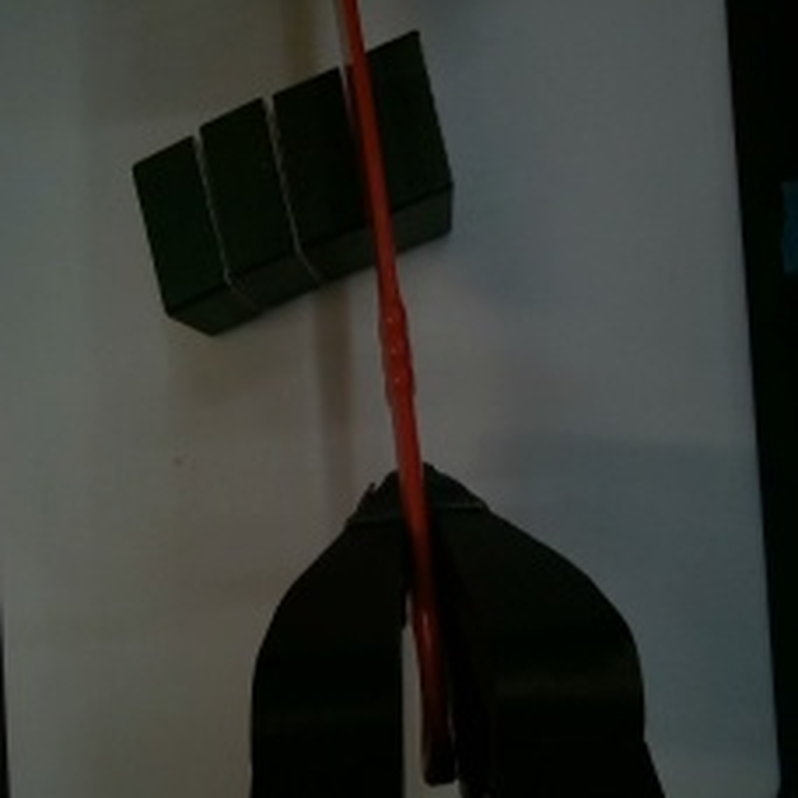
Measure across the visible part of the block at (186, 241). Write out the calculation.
Real size ~ 1.9 cm
Endpoints: (152, 253), (215, 231)
Size in pixels = sqrt((215 - 152)**2 + (253 - 231)**2) = 67 px
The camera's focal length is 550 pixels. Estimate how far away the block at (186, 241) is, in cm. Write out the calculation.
Distance = focal length * real size / size in pixels = 550 * 1.9 / 67 = 15.6 cm
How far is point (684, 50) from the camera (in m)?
0.188
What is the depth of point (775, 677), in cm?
18.4
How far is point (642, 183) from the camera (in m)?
0.189
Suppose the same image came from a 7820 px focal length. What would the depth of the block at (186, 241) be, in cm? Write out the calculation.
Distance = focal length * real size / size in pixels = 7820 * 1.9 / 67 = 221.8 cm
